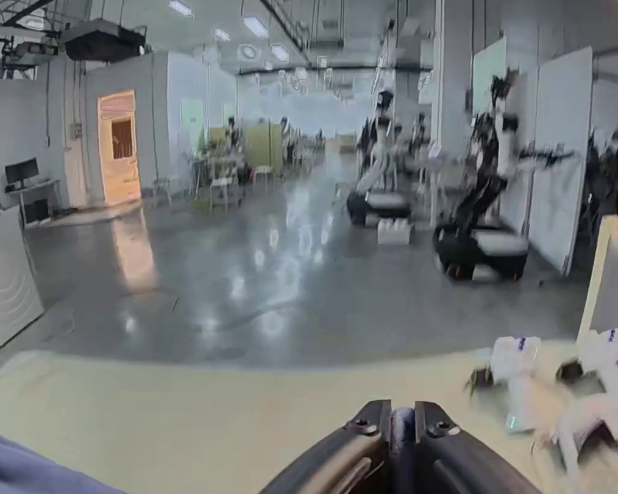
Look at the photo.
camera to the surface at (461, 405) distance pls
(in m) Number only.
0.67
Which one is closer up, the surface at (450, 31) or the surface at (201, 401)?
surface at (201, 401)
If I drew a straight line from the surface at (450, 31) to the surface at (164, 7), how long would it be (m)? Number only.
5.74
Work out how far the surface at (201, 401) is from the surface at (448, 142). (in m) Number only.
5.48
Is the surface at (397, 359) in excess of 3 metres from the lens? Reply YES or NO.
NO.
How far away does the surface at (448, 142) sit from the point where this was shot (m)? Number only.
5.19
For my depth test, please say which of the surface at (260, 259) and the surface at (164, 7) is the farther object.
surface at (164, 7)
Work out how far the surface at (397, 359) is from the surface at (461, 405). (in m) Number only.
0.92
